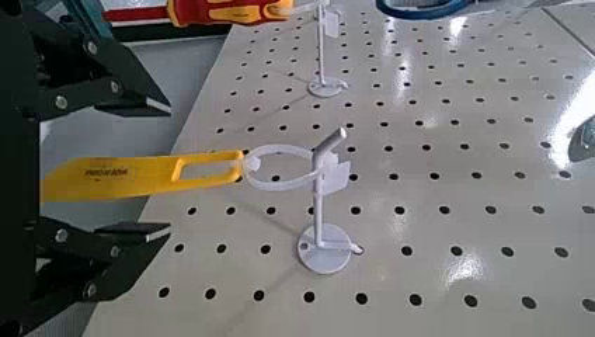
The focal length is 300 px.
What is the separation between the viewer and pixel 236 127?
27.6 cm

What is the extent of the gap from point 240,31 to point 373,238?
0.35 meters

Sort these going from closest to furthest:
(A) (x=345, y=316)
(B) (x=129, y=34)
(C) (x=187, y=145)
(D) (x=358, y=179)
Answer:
1. (A) (x=345, y=316)
2. (D) (x=358, y=179)
3. (C) (x=187, y=145)
4. (B) (x=129, y=34)

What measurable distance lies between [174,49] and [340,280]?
1.452 feet

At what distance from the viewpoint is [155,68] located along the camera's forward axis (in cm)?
43.8

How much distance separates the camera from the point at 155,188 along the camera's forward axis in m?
0.13

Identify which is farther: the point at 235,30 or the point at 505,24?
the point at 235,30

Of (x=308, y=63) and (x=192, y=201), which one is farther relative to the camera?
(x=308, y=63)

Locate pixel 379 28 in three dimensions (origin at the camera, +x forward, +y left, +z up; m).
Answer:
(0.376, -0.100, 0.177)

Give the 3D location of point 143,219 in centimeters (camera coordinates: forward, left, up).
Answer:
(21.7, 11.1, -3.6)

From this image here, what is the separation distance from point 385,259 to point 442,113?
14.9cm

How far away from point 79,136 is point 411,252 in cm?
37.2

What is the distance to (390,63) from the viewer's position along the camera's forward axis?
0.32 metres

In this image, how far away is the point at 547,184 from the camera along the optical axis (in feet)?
0.67

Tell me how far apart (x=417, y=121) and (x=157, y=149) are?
0.842ft

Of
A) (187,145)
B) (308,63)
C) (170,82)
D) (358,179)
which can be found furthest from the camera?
(170,82)

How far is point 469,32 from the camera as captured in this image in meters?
0.35

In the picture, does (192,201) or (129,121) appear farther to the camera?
(129,121)

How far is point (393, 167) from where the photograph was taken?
0.23m

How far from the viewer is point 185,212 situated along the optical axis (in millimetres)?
217

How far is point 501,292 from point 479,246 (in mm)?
27

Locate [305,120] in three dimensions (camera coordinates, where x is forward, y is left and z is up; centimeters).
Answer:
(27.2, -0.6, 4.5)

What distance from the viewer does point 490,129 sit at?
0.24m
